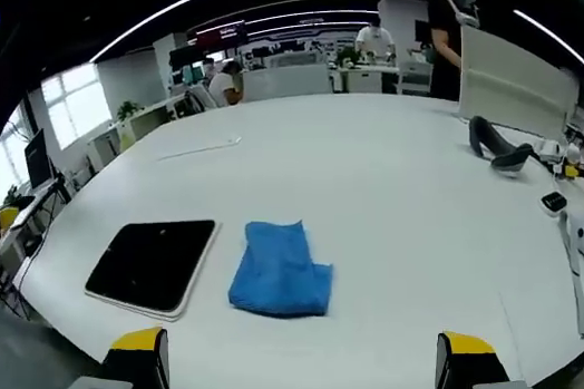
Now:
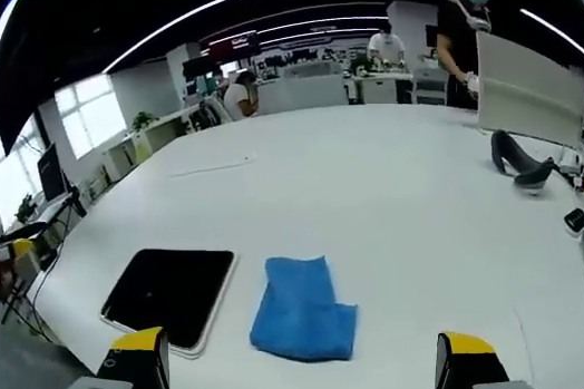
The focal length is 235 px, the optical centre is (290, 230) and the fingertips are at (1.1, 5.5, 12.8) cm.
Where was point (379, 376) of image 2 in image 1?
[357, 334]
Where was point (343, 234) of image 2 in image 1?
[321, 204]
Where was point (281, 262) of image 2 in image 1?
[260, 226]
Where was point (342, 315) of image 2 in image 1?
[318, 274]
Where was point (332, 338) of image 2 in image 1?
[308, 293]
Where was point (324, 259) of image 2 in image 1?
[301, 223]
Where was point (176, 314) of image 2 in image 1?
[158, 282]
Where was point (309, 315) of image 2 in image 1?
[286, 273]
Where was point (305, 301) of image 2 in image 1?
[283, 261]
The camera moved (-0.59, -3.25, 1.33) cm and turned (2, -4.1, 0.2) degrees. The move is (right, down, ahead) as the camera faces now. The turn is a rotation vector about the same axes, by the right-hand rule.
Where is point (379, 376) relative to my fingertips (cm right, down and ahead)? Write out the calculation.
In image 1: (357, 334)
Lens distortion: too large to triangulate
Estimated depth ≈ 17.5 cm
Right of the camera ≈ 8.2 cm
Down from the camera ≈ 13.5 cm
From the fingertips = (right, down, depth) - fingertips = (8.2, 13.5, 17.5) - (1.1, 5.5, 12.8) = (7.1, 8.0, 4.7) cm
Would closing now pinch that exact spot? no
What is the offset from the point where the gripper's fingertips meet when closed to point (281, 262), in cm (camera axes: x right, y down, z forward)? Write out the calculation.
In image 1: (260, 226)
Lens distortion: small
Corrected for the turn = (260, 226) rotated by (-2, 4.1, -0.2) degrees = (277, 234)
Shift in y = 234 - 262 = -28 px
Pixels from centre = 234 - 230 = 4 px
Depth = (focal length · move down - pixels from centre · move ahead) / shift = (235 · (-3.25) - 4 · 1.33) / (-28) = (-763.75 - 5.32) / (-28) = -769.07 / (-28) = 27.5 cm
Right of the camera = (x - centre x) · depth / focal length = (281 - 290) · 27.5 / 235 = -1.1 cm
Down from the camera = (y - centre y) · depth / focal length = (262 - 230) · 27.5 / 235 = 3.7 cm
From the fingertips = (right, down, depth) - fingertips = (-1.1, 3.7, 27.5) - (1.1, 5.5, 12.8) = (-2.2, -1.8, 14.7) cm
Would closing now pinch that exact spot? no
